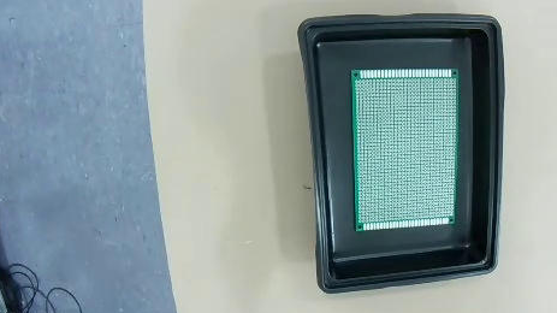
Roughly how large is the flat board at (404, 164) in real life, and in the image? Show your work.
Actual size ~ 11.9 cm
Opposite edges: (404, 69), (404, 226)
Size in the image = 226 - 69 = 157 px
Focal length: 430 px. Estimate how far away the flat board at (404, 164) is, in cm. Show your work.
Depth = focal length * actual size / size in the image = 430 * 11.9 / 157 = 32.6 cm
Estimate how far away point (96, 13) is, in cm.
104.5
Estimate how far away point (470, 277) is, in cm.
35.0
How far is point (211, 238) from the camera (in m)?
0.329
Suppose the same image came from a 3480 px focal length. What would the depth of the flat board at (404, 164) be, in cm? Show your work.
Depth = focal length * actual size / size in the image = 3480 * 11.9 / 157 = 263.8 cm
